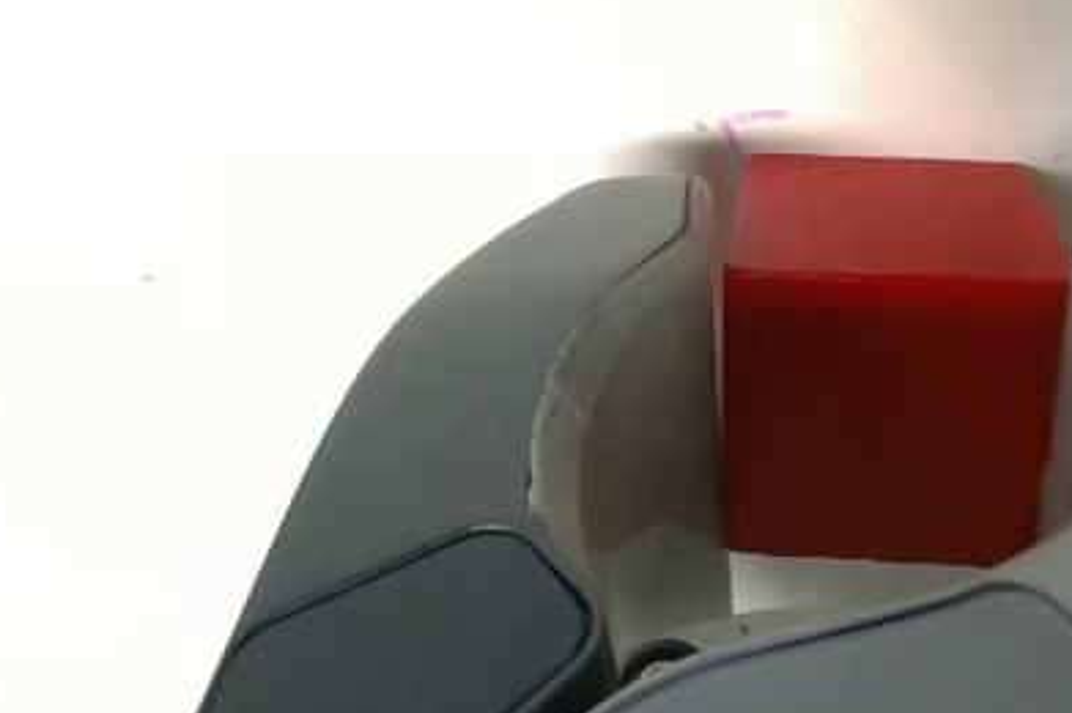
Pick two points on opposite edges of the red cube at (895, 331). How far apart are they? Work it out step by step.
True size: about 5.4 cm
Opposite edges: (883, 561), (904, 161)
Size in the image = sqrt((904 - 883)^2 + (561 - 161)^2) = 401 px
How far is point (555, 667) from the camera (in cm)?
6.6
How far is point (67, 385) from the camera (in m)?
0.188
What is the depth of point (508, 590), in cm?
7.1
